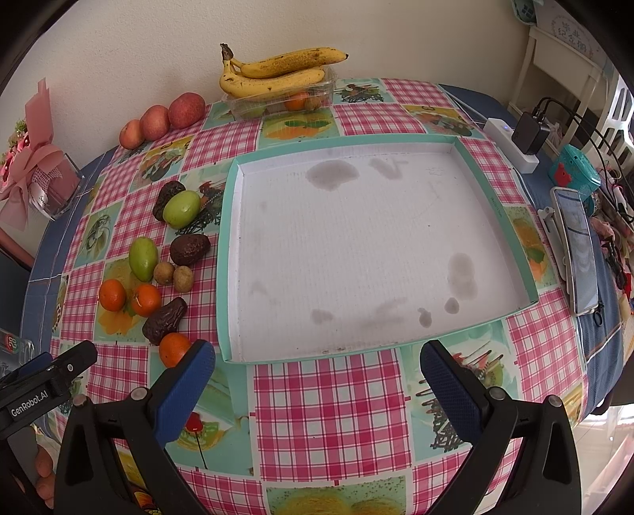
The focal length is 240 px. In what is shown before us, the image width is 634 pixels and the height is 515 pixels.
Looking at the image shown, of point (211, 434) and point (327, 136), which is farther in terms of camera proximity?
point (327, 136)

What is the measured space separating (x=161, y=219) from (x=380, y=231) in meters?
0.27

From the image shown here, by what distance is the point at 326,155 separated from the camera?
0.27 metres

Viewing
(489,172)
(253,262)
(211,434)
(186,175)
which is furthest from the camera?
(186,175)

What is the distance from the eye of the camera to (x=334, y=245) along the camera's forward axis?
229 mm

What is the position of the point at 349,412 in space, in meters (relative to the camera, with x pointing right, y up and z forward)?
(0.026, -0.111, 0.169)

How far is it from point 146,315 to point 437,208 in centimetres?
32.9

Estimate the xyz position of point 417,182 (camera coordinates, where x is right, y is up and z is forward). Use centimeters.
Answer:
(11.8, 10.5, 25.2)

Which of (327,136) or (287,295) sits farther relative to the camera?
(327,136)

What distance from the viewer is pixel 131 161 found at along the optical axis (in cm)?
35.1

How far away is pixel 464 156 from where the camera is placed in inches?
9.49

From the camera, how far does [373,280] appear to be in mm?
212

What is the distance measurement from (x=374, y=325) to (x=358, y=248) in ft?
0.24

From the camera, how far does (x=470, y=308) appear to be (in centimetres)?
19.2

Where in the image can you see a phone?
[576,245]

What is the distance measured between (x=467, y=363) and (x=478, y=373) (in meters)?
0.02

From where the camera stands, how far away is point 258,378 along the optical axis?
0.19m

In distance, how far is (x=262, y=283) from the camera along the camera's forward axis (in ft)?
0.73

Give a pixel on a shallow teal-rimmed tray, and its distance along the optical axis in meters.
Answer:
(495, 205), 0.210 meters
